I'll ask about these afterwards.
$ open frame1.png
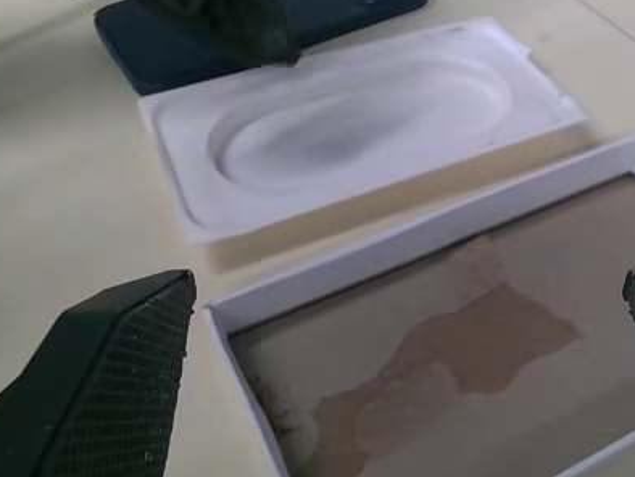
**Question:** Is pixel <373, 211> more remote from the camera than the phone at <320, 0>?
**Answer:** No

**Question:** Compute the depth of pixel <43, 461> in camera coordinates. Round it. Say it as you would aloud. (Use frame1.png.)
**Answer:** Six centimetres

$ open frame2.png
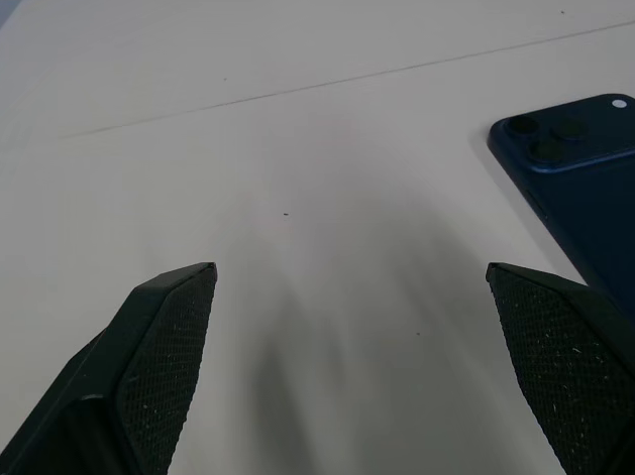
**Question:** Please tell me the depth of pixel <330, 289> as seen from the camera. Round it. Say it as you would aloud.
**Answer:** Sixteen centimetres

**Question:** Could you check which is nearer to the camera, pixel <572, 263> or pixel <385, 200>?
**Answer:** Pixel <572, 263>

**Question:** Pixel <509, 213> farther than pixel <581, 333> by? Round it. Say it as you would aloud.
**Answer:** Eleven centimetres

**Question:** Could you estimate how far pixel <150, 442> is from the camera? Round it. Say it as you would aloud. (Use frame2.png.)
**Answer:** Six centimetres

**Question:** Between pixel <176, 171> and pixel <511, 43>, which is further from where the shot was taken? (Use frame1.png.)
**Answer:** Pixel <511, 43>

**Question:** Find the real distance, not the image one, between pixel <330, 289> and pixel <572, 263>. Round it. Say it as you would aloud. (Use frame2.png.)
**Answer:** Ten centimetres

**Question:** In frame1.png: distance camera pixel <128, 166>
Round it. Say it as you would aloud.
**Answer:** Twenty-seven centimetres

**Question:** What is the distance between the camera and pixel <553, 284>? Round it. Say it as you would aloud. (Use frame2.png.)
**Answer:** Eight centimetres

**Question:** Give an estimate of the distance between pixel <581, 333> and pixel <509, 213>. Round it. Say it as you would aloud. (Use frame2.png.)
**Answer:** Twelve centimetres

